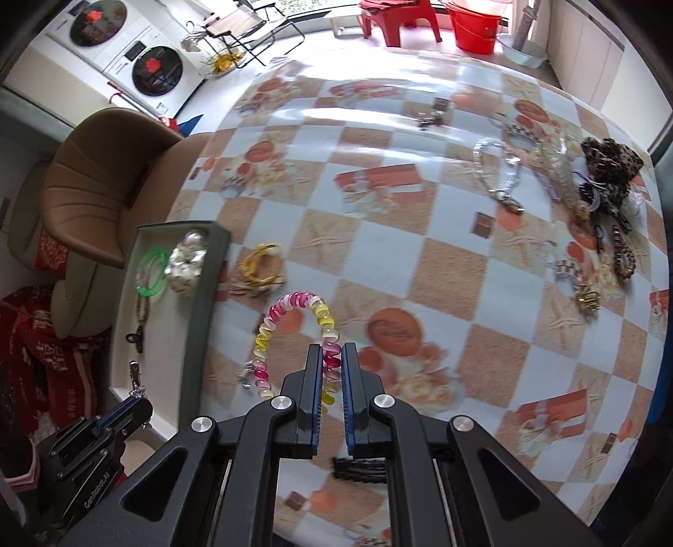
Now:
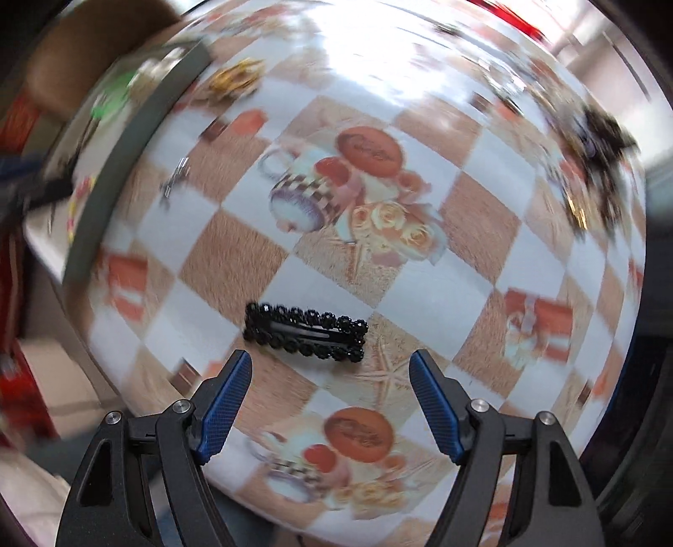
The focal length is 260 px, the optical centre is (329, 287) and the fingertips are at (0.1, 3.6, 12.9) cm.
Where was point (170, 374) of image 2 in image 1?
[284, 500]
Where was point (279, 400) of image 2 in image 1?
[362, 507]
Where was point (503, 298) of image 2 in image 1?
[515, 414]
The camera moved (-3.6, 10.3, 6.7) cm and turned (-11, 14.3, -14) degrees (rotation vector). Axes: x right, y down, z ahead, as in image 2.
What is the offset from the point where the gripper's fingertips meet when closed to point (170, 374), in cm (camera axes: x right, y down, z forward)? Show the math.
In image 1: (284, 500)
Lens distortion: too large to triangulate
Depth by eye ≈ 16.4 cm
Right of the camera ≈ -12.3 cm
Down from the camera ≈ 6.6 cm
Offset = (right, down, depth) − fingertips = (-12.3, 6.6, 16.4) − (0.1, 3.6, 12.9) = (-12.4, 3.0, 3.5) cm
Would the fingertips close on that exact spot? no
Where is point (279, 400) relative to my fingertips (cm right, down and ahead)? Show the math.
In image 1: (362, 507)
Lens distortion: too large to triangulate
Depth by eye ≈ 16.3 cm
Right of the camera ≈ -3.4 cm
Down from the camera ≈ 7.7 cm
Offset = (right, down, depth) − fingertips = (-3.4, 7.7, 16.3) − (0.1, 3.6, 12.9) = (-3.5, 4.1, 3.4) cm
Would the fingertips close on that exact spot? no
